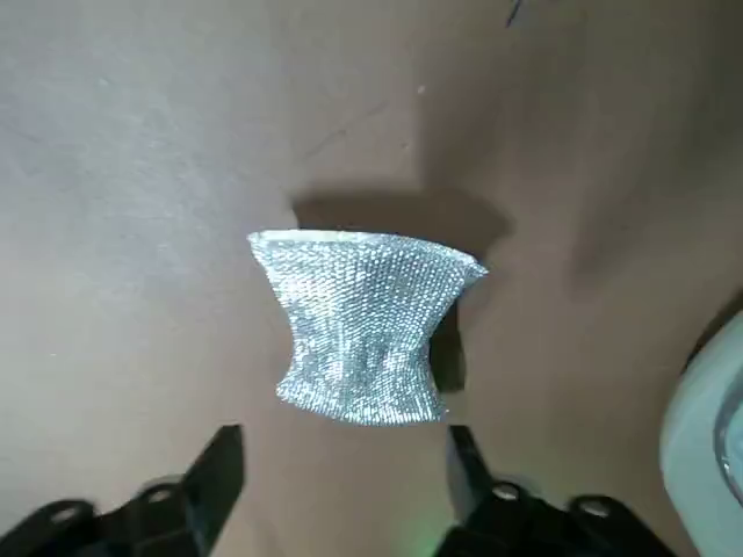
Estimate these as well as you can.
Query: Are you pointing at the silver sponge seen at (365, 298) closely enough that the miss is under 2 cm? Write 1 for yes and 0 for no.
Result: 0
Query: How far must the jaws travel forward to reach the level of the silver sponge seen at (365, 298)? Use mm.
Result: 36 mm
